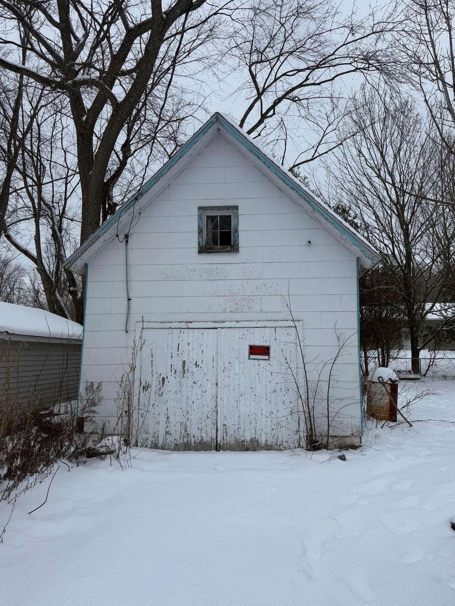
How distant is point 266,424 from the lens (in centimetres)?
656

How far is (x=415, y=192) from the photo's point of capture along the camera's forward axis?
54.4 feet

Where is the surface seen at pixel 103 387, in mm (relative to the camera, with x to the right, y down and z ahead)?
(-2088, 1415, 6906)

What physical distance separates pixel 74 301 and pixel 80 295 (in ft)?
0.94

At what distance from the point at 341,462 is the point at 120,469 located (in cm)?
303

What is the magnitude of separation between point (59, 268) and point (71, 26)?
8467 millimetres

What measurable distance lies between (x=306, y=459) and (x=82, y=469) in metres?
3.10

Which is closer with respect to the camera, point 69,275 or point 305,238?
point 305,238

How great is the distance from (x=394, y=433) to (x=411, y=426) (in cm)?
70

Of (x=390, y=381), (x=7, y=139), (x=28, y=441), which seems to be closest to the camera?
(x=28, y=441)

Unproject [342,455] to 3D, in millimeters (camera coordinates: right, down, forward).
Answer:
(1659, 2204, 5927)

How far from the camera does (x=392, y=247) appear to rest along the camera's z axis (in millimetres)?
17483

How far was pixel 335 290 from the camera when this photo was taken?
677 centimetres

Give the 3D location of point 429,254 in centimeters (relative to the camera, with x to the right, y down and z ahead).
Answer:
(837, -203, 1706)

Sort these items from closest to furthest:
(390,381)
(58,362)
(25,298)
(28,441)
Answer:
(28,441) < (390,381) < (58,362) < (25,298)

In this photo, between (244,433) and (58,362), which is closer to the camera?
(244,433)

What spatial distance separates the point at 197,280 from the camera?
22.9ft

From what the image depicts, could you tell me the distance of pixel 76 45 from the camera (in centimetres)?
1076

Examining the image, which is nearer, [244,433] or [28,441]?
[28,441]

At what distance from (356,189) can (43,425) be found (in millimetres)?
16099

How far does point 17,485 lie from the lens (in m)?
4.54

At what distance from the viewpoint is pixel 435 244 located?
1655 cm

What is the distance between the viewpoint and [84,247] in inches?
271
